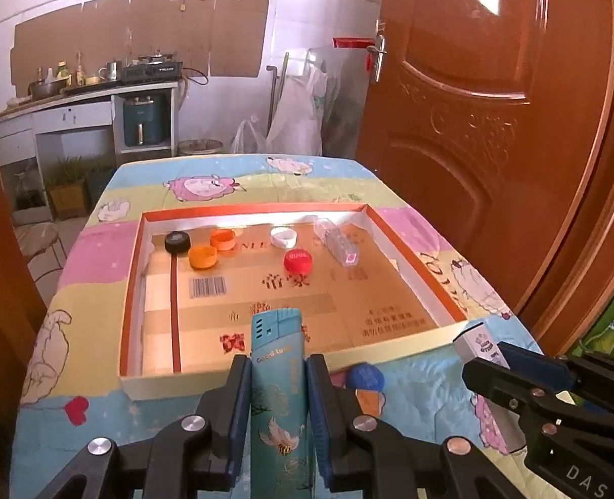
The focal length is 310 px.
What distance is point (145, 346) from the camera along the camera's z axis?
218mm

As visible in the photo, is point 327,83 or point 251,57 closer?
point 327,83

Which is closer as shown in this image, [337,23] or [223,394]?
[223,394]

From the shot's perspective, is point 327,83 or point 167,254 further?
point 327,83

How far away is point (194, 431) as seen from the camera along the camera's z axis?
6.8cm

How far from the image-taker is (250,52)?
1.748 meters

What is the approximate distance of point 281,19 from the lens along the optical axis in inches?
65.85

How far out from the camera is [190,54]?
162.4cm

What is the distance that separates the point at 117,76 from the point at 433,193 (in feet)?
6.143

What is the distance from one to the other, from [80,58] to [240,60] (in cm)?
108.8

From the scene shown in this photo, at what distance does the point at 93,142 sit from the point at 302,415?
6.665 feet

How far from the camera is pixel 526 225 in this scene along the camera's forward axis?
0.543 m

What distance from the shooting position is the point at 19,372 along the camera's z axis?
16.2 cm

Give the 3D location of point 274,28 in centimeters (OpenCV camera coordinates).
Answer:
(-17.4, -149.8, 169.9)

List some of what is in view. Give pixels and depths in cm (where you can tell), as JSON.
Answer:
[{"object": "table", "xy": [425, 394], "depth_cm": 22.6}, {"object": "clear lighter", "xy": [336, 244]}, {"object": "teal lighter", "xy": [280, 400], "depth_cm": 10.5}]

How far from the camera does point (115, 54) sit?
1.420 meters

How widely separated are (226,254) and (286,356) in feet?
0.770

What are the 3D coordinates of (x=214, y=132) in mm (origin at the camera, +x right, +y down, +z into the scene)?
(-604, -802, 1936)
